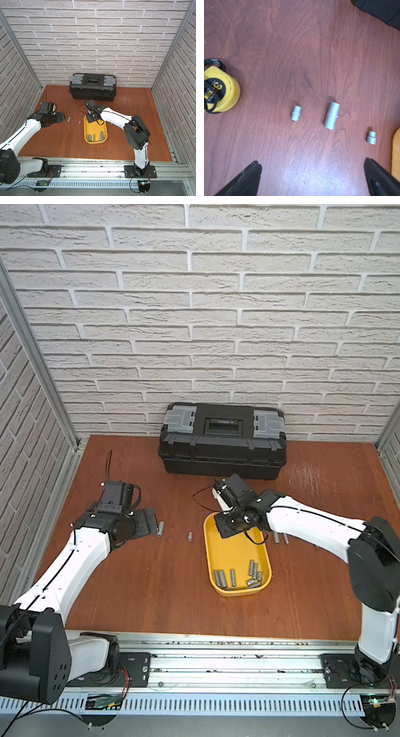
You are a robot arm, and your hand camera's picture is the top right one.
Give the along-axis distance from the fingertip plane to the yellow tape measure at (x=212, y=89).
7.7 centimetres

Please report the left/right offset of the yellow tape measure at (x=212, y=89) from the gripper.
left: 13.8 centimetres

